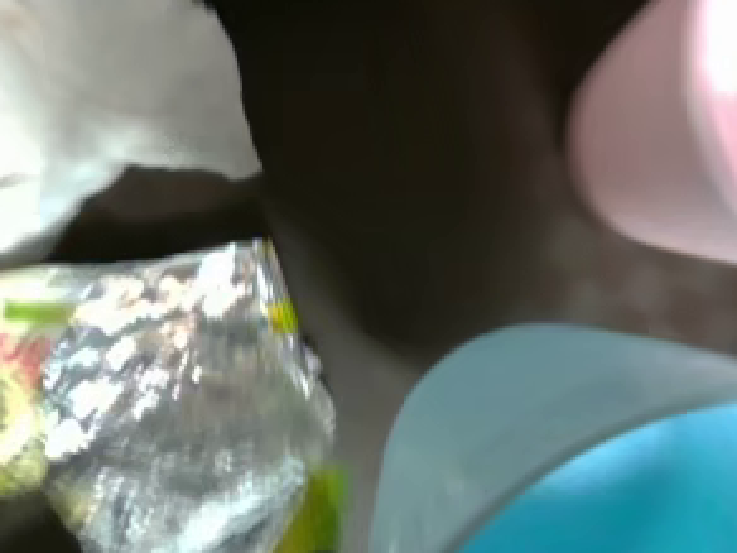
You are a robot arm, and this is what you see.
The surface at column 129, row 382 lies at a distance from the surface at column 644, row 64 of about 5 in.
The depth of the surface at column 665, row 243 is 8 in.
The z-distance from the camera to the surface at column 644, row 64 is 6 in.
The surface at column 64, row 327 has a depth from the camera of 7 in.
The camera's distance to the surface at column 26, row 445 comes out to 7 in.
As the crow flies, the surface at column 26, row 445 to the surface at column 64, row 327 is 1 in.
